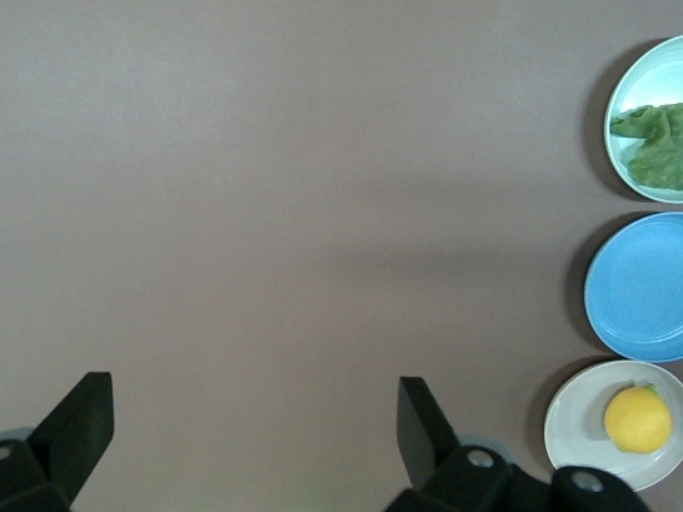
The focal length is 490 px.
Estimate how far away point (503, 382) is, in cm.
65.3
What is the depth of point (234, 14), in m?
0.574
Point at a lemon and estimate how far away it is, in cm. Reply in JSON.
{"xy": [637, 412], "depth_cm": 61.4}
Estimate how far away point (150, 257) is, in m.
0.625
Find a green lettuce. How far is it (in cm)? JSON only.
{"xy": [656, 164], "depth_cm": 58.5}
